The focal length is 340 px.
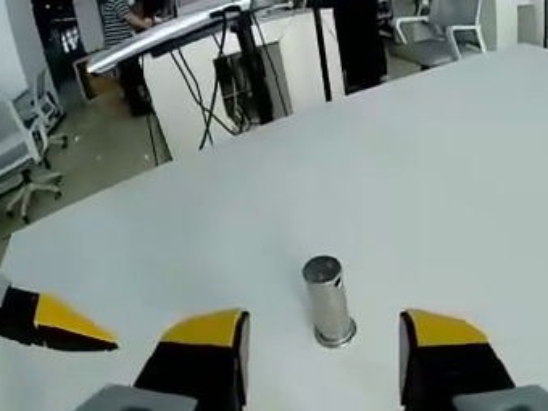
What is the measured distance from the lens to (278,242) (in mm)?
286

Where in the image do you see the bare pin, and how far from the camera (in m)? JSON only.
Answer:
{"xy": [329, 300], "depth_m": 0.171}

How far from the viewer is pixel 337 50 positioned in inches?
73.37

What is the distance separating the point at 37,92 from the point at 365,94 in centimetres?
390.8

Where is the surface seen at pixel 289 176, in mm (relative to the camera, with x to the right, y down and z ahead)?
(17, -31, 366)

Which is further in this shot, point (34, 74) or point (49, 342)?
point (34, 74)

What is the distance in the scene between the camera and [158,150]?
2476 millimetres

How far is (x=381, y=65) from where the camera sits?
87.30 inches

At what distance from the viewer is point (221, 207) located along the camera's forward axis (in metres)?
0.346

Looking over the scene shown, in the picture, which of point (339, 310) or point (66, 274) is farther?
point (66, 274)

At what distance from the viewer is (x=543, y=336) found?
15.2cm

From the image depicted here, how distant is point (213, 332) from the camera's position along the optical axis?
9.8 cm

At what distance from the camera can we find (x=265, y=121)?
30.24 inches

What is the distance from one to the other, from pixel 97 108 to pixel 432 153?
15.437 ft

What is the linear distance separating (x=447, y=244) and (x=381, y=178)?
111mm

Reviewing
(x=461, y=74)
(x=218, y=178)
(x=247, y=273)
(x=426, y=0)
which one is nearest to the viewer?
(x=247, y=273)

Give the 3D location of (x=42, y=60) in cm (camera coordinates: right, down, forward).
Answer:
(-310.7, -175.1, 342.3)

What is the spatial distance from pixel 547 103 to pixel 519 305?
38.1cm
